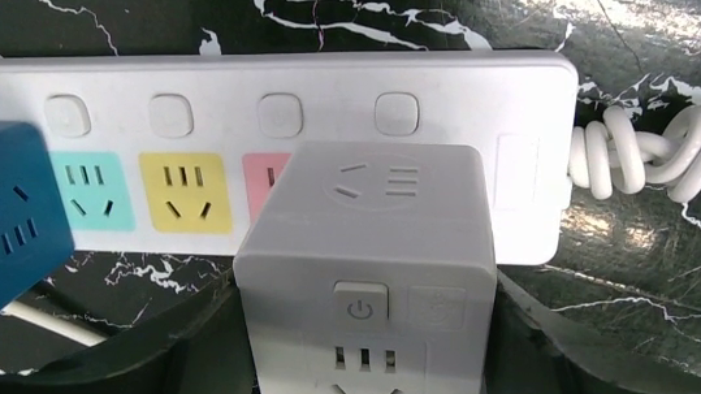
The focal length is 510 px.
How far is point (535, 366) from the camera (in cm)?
9.5
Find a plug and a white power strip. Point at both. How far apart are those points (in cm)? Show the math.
Plug: pixel (1, 220), depth ~ 17.7 cm
White power strip: pixel (481, 115), depth ~ 17.6 cm
Gap in the image plane ~ 17.3 cm
Depth gap = 17.7 - 17.6 = 0.1 cm
Total distance = sqrt(gap in the image plane**2 + depth gap**2) = sqrt(17.3**2 + 0.1**2) = 17.3 cm
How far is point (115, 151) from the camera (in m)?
0.195
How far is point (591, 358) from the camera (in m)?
0.080
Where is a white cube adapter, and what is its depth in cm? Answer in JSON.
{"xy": [364, 272], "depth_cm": 11.2}
